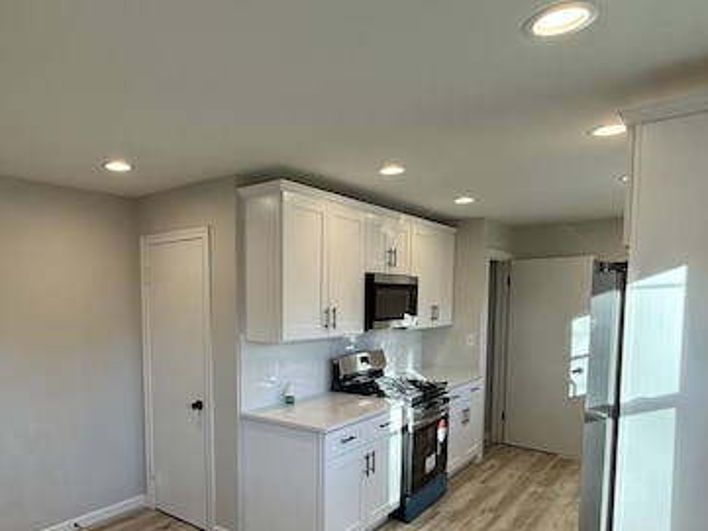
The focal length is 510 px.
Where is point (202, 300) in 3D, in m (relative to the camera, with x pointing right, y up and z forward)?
(-1.06, -0.25, 3.38)

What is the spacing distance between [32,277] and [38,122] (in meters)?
1.33

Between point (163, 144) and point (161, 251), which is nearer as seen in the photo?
point (163, 144)

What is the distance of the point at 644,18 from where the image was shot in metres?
1.78

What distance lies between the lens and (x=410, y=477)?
3.74 metres

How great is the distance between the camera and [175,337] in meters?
3.51

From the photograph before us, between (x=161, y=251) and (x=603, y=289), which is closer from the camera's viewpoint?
(x=603, y=289)

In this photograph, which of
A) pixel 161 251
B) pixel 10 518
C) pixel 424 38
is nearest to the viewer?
pixel 424 38

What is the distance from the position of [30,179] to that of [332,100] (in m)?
2.17

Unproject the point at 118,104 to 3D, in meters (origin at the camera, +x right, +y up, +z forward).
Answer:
(-0.97, 0.65, 2.03)

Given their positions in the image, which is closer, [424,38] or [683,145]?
[424,38]

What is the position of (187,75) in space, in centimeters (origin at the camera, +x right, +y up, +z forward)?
(-61, 67, 184)

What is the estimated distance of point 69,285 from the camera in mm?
3239

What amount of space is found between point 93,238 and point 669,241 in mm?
3261

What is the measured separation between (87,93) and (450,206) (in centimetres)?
350

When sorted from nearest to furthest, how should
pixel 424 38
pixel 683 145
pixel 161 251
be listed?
pixel 424 38 < pixel 683 145 < pixel 161 251

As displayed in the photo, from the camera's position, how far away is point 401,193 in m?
4.21

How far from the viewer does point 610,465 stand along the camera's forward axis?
2.23 metres

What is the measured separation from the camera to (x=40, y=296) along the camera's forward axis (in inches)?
120

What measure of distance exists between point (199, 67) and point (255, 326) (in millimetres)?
1766

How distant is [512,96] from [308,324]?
1726mm

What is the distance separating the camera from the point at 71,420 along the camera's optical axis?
124 inches

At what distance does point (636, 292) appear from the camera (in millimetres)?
2192
